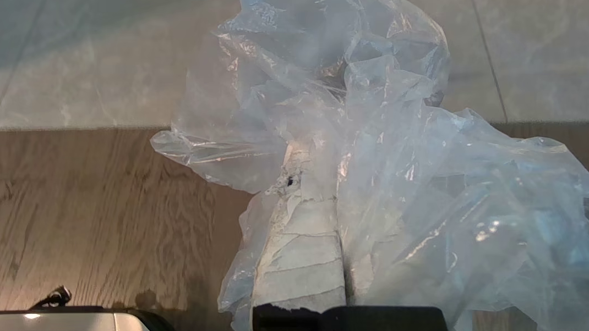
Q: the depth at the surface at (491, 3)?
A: 97.2 cm.
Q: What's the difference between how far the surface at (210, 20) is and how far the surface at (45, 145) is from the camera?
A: 13.5 cm.
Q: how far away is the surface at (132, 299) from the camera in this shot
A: 67.9 cm.
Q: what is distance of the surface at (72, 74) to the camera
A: 90.1 cm.
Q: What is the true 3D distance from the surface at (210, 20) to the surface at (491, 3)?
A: 78.2 cm.
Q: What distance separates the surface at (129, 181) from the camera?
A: 77.5 cm.
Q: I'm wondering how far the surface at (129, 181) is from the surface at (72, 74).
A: 36.2 cm.
